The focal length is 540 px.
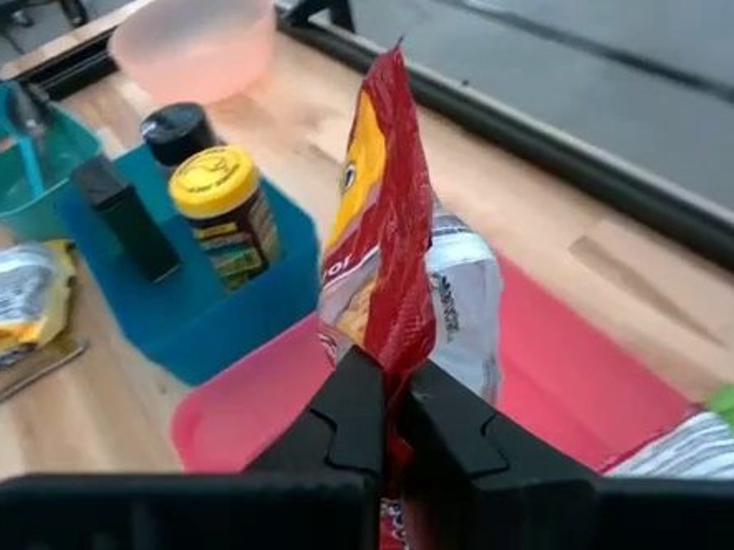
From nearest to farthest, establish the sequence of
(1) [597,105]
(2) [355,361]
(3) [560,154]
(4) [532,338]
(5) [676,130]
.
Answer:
(2) [355,361] → (4) [532,338] → (3) [560,154] → (5) [676,130] → (1) [597,105]

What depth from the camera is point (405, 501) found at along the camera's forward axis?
0.086 m

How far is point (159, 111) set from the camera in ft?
1.151

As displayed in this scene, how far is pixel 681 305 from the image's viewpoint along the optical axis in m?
0.325

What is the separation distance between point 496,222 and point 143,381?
265mm

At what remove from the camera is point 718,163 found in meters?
1.573

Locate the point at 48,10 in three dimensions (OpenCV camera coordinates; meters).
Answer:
(-1.837, -1.526, 2.994)

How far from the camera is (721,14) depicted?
2.046m

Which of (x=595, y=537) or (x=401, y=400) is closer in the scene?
(x=595, y=537)

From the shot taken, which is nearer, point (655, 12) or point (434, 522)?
point (434, 522)

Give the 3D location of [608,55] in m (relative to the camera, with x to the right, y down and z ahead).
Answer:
(0.879, -0.800, 2.004)

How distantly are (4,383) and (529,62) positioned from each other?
6.891 feet

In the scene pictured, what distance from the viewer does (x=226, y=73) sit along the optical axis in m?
0.526

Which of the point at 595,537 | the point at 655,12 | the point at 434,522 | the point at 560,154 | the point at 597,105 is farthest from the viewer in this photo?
the point at 655,12

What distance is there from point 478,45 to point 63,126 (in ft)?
6.650

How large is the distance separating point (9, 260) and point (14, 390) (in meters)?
0.093

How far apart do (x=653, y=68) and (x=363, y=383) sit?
2.202 meters

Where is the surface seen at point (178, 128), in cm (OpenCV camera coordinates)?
(-12.1, -9.4, 33.7)

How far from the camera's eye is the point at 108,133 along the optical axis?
1.811 feet

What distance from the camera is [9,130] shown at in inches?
18.42

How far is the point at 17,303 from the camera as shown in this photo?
1.166ft

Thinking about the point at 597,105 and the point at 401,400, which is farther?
the point at 597,105
